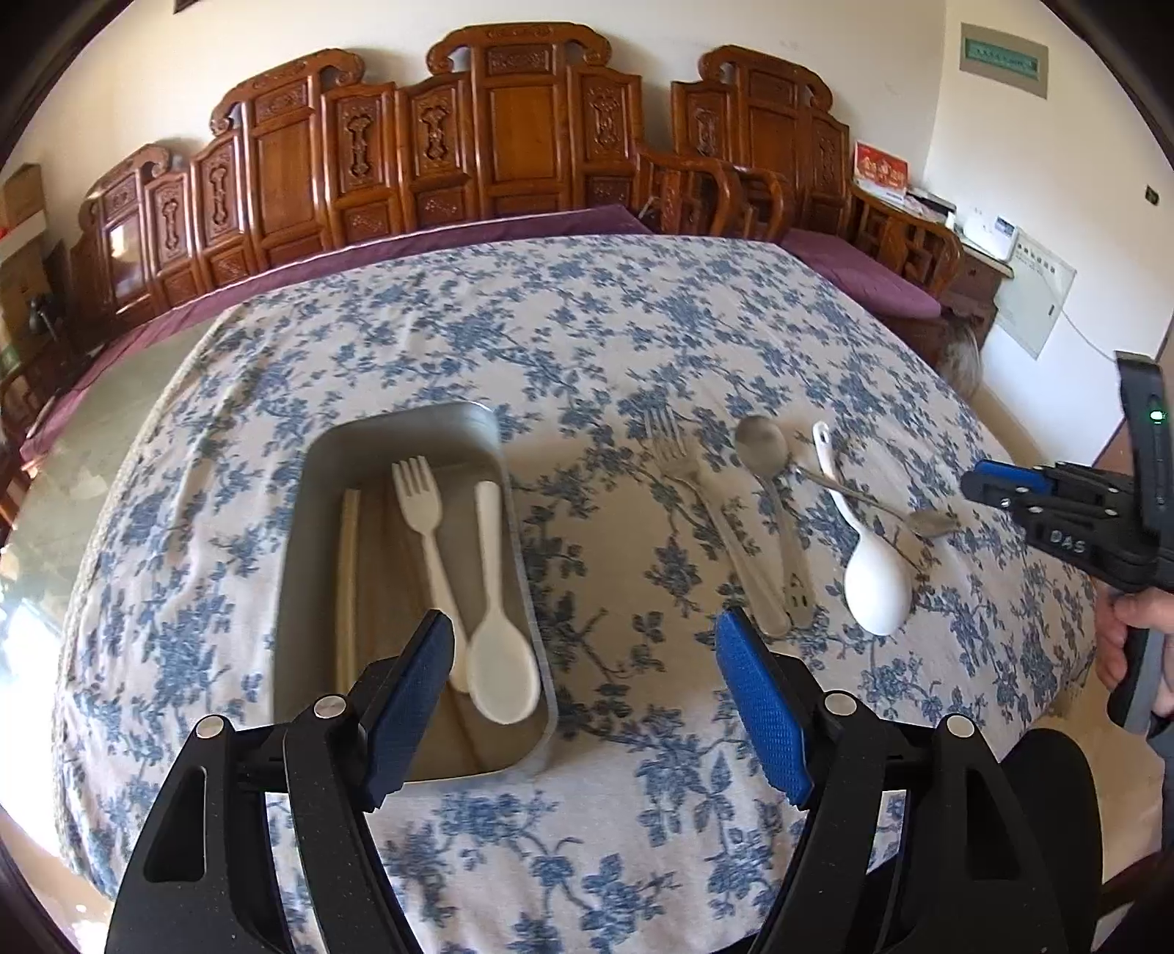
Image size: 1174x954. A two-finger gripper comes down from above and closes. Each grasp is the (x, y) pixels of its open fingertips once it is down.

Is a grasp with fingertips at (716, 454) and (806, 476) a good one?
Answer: No

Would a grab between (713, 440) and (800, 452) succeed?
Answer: Yes

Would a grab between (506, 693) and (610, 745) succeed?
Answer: Yes

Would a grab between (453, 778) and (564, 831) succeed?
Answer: No

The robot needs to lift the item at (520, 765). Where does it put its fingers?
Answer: [[508, 724], [586, 768]]

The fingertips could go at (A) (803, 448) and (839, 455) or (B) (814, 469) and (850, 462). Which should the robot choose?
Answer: A

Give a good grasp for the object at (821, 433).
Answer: [[797, 445], [842, 448]]

